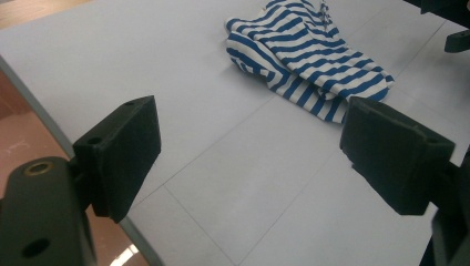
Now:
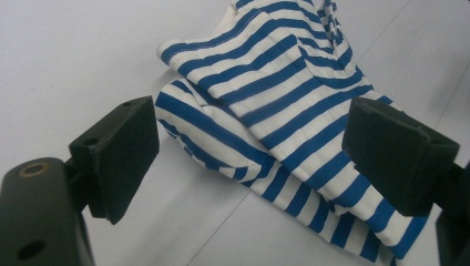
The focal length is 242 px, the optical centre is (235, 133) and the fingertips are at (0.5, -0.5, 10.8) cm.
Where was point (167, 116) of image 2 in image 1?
[234, 44]
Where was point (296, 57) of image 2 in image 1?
[302, 28]
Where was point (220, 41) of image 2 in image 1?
[258, 21]
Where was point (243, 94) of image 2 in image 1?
[272, 39]
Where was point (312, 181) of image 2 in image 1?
[311, 78]
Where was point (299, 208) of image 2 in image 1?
[305, 100]
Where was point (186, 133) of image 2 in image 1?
[244, 52]
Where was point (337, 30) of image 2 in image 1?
[329, 20]
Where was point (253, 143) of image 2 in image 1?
[277, 62]
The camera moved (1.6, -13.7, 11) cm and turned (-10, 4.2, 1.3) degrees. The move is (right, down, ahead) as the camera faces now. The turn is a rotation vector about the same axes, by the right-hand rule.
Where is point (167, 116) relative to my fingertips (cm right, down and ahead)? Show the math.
In image 1: (234, 44)
Lens distortion: small
Without the rotation = (234, 44) rotated by (10, -4.2, -1.3) degrees = (213, -8)
Parallax in y = -8 − 116 = -124 px
Pixels from centre = -8 − 133 = -141 px
Depth = (focal length × move down − pixels from centre × move ahead) / parallax = (242 × (-13.7) − (-141) × 11) / (-124) = (-3315.4 − (-1551)) / (-124) = -1764.4 / (-124) = 14.2 cm
Right of the camera = (x − centre x) × depth / focal length = (167 − 235) × 14.2 / 242 = -4.0 cm
Down from the camera = (y − centre y) × depth / focal length = (116 − 133) × 14.2 / 242 = -1.0 cm
From the fingertips = (right, down, depth) − fingertips = (-4.0, -1.0, 14.2) − (0.5, -0.5, 10.8) = (-4.5, -0.5, 3.4) cm
Between the fingers? no
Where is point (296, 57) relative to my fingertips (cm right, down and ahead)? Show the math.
In image 1: (302, 28)
Lens distortion: small
Without the rotation = (302, 28) rotated by (10, -4.2, -1.3) degrees = (286, -26)
Parallax in y = -26 − 57 = -83 px
Pixels from centre = -26 − 133 = -159 px
Depth = (focal length × move down − pixels from centre × move ahead) / parallax = (242 × (-13.7) − (-159) × 11) / (-83) = (-3315.4 − (-1749)) / (-83) = -1566.4 / (-83) = 18.9 cm
Right of the camera = (x − centre x) × depth / focal length = (296 − 235) × 18.9 / 242 = 4.8 cm
Down from the camera = (y − centre y) × depth / focal length = (57 − 133) × 18.9 / 242 = -5.9 cm
From the fingertips = (right, down, depth) − fingertips = (4.8, -5.9, 18.9) − (0.5, -0.5, 10.8) = (4.3, -5.4, 8.1) cm
Between the fingers? no
